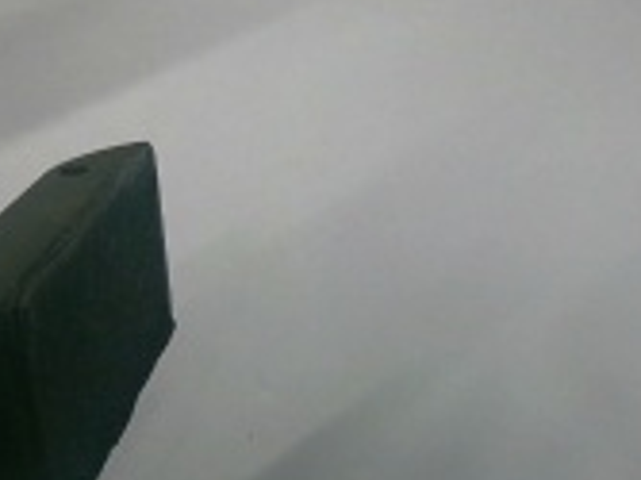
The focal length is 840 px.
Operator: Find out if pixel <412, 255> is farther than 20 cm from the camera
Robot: No.
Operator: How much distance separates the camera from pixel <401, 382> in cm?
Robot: 13
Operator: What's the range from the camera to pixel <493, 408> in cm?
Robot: 13
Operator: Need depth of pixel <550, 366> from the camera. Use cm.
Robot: 13
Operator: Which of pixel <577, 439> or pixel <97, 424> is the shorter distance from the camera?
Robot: pixel <97, 424>
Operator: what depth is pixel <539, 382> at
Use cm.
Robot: 13
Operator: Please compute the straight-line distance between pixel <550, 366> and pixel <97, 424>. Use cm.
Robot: 7
